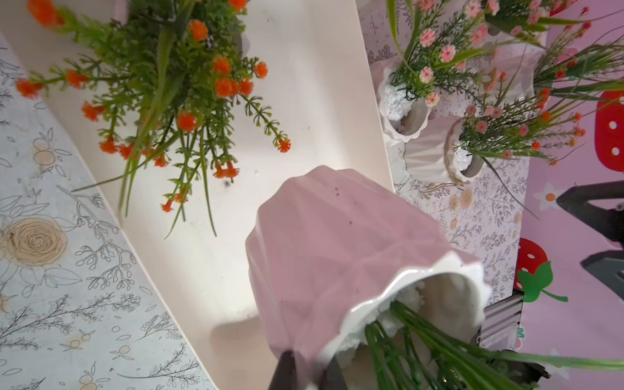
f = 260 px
Quick one: how much further out is the spot at pixel column 189, row 224 than the spot at pixel column 242, row 63? I need it in centimeters. Answer in JSON.
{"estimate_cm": 11.2}
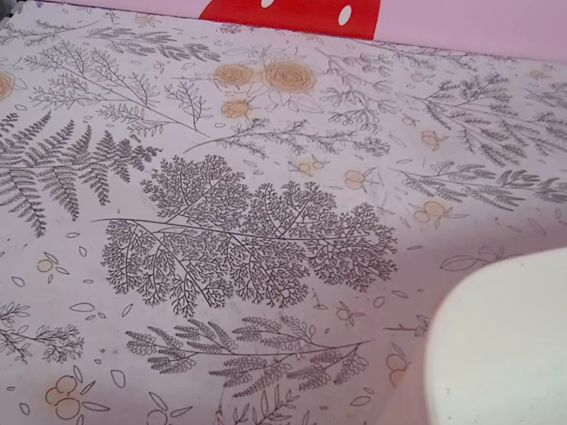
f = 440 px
Quick one: how much further out is the spot at pixel column 510, row 19 than the spot at pixel column 78, row 410? I need it in centimeters. Answer in JSON.
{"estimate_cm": 25.4}
